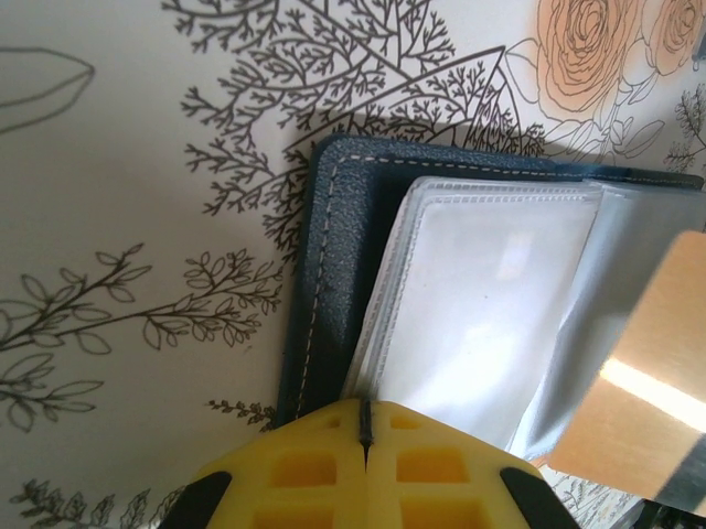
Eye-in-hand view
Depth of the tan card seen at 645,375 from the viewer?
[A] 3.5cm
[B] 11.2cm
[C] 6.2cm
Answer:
[B] 11.2cm
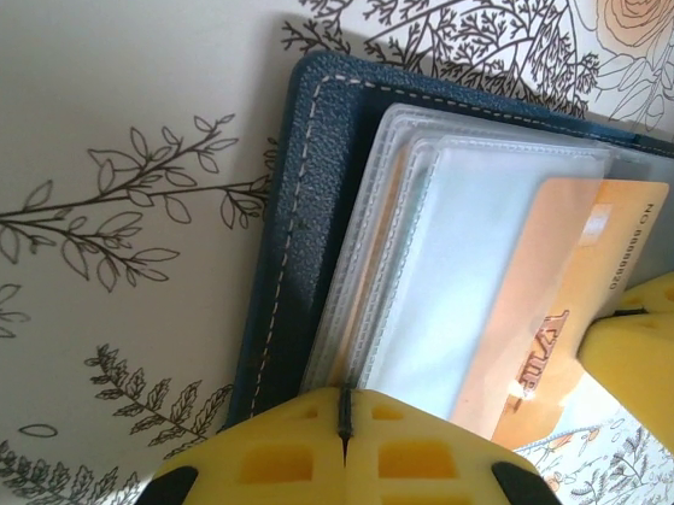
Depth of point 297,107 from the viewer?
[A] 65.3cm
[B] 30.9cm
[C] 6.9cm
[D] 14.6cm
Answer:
[C] 6.9cm
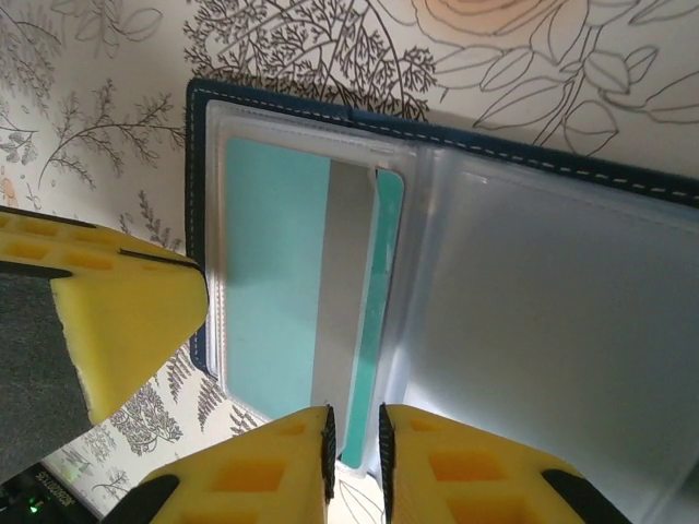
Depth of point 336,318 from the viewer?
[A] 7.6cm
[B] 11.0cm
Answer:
[B] 11.0cm
